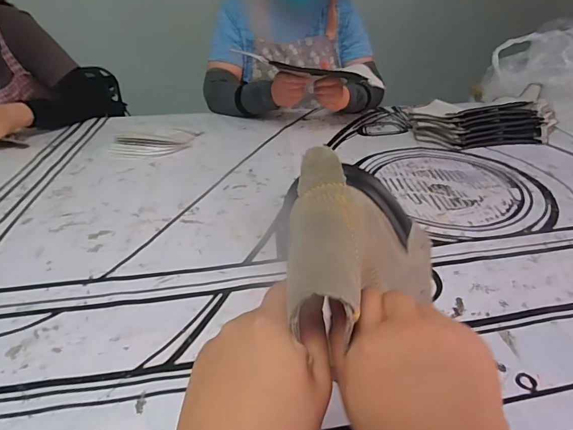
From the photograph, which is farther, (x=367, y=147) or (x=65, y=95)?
(x=65, y=95)

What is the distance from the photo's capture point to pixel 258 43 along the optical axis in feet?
3.663

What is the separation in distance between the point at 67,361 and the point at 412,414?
42.4 centimetres

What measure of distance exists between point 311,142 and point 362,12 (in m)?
1.626

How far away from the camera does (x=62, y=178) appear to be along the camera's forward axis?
0.851 metres

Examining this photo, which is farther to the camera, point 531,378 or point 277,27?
point 277,27

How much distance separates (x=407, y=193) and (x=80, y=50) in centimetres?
214.8

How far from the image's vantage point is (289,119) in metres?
1.088

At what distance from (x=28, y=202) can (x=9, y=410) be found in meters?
0.456

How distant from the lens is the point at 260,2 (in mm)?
1080

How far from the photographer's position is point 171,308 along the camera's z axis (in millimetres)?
533

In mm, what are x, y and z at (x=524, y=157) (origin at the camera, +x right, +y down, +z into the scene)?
(524, -127, 827)

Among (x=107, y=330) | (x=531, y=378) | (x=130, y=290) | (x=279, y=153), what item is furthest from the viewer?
(x=279, y=153)

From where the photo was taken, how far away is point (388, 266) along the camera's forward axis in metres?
0.277

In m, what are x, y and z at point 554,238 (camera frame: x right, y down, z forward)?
(0.429, 0.037, 0.598)

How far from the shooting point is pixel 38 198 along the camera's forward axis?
0.788 meters

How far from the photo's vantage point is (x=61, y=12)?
212.0 centimetres

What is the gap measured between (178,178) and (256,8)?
0.560 m

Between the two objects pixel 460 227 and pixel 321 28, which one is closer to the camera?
pixel 460 227

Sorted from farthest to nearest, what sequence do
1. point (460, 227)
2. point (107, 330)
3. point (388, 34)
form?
point (388, 34) → point (460, 227) → point (107, 330)

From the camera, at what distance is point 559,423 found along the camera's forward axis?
0.367m

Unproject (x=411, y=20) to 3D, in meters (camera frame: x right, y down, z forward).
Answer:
(0.676, -1.046, 2.084)

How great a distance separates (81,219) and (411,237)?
1.999 ft
